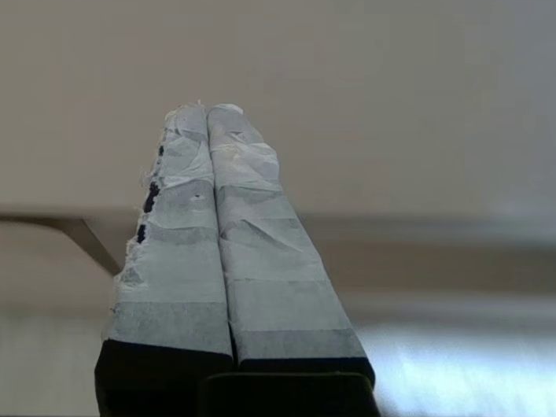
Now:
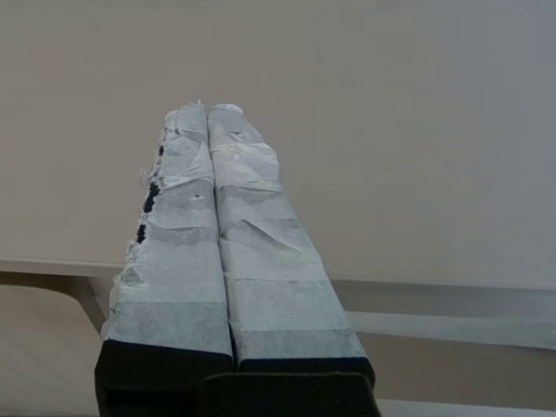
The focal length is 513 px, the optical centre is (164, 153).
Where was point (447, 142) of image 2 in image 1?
[462, 55]
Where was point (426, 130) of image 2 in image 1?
[440, 43]
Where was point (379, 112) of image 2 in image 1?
[389, 23]
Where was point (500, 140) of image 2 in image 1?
[519, 52]
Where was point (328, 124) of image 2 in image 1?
[333, 40]
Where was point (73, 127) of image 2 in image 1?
[55, 52]
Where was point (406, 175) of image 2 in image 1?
[416, 95]
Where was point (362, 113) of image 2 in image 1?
[370, 26]
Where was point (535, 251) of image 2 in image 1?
[547, 173]
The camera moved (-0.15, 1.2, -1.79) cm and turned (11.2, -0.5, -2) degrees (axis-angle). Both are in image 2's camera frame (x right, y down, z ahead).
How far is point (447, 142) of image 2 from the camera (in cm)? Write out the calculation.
Match in image 1: (462, 55)
Lens distortion: small
Corrected for the turn = (462, 55) rotated by (-11.2, 0.5, 2) degrees = (465, 167)
Parallax in y = 167 - 142 = 25 px
Pixels from centre = 167 - 153 = 14 px
Depth = (focal length * move down - pixels from centre * move ahead) / parallax = (513 * 1.2 - 14 * (-1.79)) / 25 = (615.6 - (-25.06)) / 25 = 640.66 / 25 = 25.6 cm
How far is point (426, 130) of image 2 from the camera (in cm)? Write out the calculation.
Match in image 1: (440, 43)
Lens distortion: small
Corrected for the turn = (440, 43) rotated by (-11.2, 0.5, 2) degrees = (442, 154)
Parallax in y = 154 - 130 = 24 px
Pixels from centre = 154 - 153 = 1 px
Depth = (focal length * move down - pixels from centre * move ahead) / parallax = (513 * 1.2 - 1 * (-1.79)) / 24 = (615.6 - (-1.79)) / 24 = 617.39 / 24 = 25.7 cm
